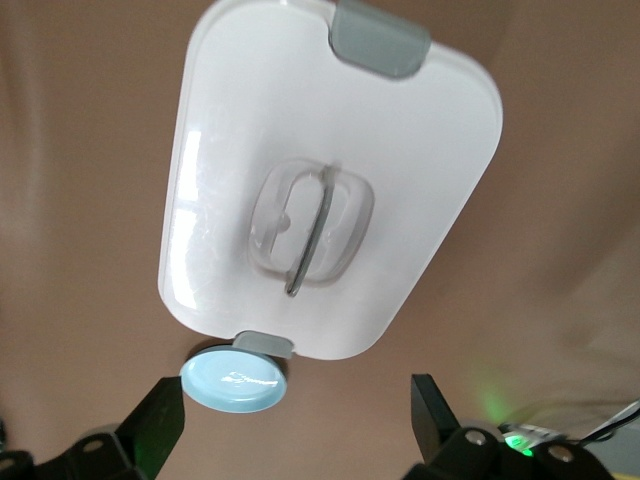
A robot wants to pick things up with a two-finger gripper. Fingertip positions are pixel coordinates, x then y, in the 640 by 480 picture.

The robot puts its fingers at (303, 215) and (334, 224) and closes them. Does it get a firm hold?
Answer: No

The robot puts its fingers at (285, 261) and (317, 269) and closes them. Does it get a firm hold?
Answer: Yes

